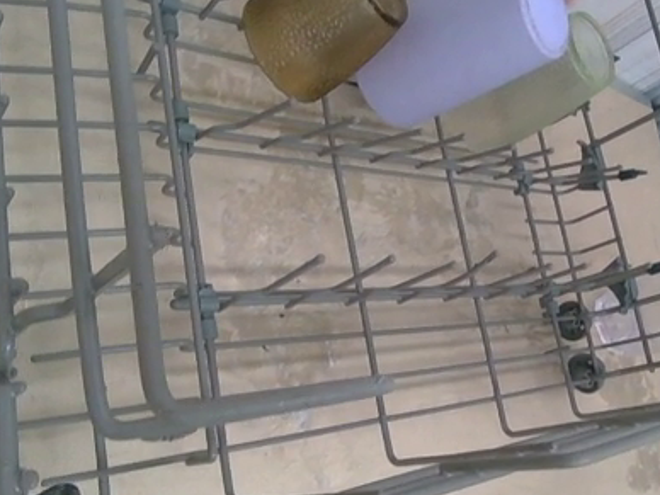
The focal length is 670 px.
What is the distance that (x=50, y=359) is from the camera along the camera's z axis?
13.48 inches

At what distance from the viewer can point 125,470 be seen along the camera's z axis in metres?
0.347

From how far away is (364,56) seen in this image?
41.0cm

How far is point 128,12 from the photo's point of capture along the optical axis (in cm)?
40.0

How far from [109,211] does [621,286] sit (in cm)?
40.2

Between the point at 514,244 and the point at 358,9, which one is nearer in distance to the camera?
the point at 358,9

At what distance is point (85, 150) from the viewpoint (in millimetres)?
392

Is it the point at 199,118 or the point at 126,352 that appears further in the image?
the point at 199,118

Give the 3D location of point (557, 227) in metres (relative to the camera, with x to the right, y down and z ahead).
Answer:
(0.225, -0.020, 0.640)

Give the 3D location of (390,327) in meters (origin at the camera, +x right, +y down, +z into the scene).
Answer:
(0.044, 0.058, 0.479)

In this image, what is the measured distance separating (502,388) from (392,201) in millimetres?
176

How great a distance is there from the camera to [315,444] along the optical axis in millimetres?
414

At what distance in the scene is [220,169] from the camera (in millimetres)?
442

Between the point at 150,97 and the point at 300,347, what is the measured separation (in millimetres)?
181

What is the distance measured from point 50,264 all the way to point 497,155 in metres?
0.393

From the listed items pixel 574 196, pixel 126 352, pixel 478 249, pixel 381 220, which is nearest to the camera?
pixel 126 352

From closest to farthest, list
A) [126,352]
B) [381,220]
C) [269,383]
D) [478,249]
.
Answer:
1. [126,352]
2. [269,383]
3. [381,220]
4. [478,249]

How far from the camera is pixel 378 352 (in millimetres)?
465

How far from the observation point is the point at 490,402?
1.679 feet

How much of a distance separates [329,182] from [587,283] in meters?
0.248

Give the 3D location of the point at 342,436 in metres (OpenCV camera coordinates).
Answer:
(0.009, 0.123, 0.427)

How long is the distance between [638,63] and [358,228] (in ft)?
1.834

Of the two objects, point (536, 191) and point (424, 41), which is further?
point (536, 191)
